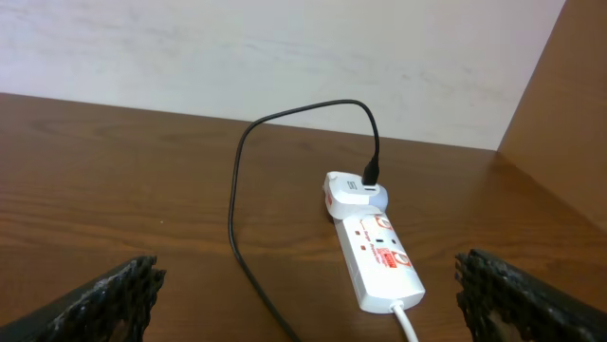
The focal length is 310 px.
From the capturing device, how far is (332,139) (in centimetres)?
58.8

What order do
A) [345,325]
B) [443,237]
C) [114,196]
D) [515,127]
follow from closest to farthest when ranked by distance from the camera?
[345,325], [114,196], [443,237], [515,127]

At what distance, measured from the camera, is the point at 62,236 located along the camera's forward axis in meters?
0.30

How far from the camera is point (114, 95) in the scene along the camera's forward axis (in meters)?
0.56

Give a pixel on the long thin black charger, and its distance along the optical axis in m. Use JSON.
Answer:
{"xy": [232, 190], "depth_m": 0.384}

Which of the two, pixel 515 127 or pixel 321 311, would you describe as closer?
pixel 321 311

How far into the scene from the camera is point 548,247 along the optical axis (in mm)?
397

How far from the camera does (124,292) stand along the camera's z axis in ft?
0.25

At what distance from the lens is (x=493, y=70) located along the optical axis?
1.954ft

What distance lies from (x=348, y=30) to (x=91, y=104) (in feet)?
1.59

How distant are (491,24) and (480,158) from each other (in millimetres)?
250

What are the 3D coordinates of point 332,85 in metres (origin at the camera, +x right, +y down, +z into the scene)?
(0.060, -0.158, 0.583)

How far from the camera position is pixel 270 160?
0.48m

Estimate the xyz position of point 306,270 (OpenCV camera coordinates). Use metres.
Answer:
(0.006, 0.100, 0.306)

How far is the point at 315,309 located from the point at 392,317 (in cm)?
6.9

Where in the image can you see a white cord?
[406,321]

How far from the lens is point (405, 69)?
0.58 m

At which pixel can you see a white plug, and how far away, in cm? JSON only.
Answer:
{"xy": [343, 194], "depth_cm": 34.4}
